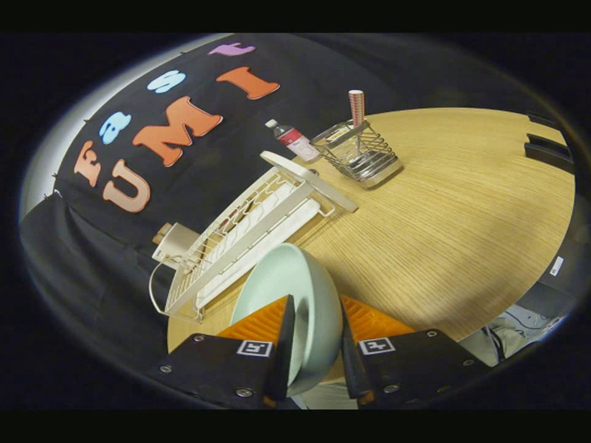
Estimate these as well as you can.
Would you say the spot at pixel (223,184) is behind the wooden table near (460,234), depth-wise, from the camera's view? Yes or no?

yes

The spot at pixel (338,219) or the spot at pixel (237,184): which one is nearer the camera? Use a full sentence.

Depth-wise, of the spot at pixel (338,219) and the spot at pixel (237,184), the nearer is the spot at pixel (338,219).

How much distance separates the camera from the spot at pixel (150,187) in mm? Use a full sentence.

The range from the camera to the spot at pixel (150,187) is 697 millimeters.

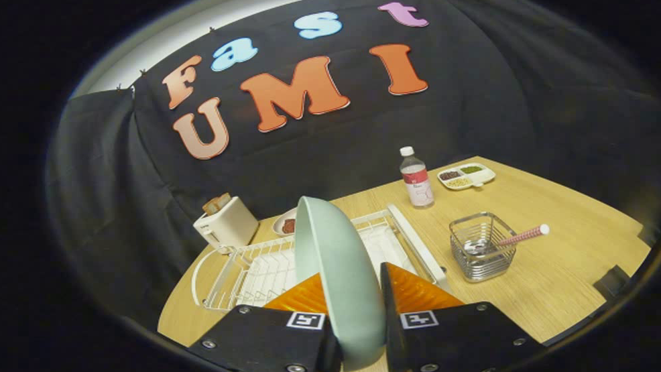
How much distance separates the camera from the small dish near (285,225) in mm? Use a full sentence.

The range from the camera to the small dish near (285,225) is 661 millimeters.

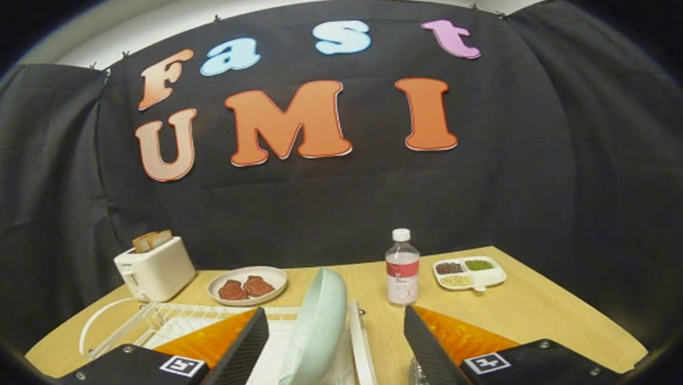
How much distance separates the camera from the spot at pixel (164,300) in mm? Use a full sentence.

The range from the camera to the spot at pixel (164,300) is 487 millimeters.

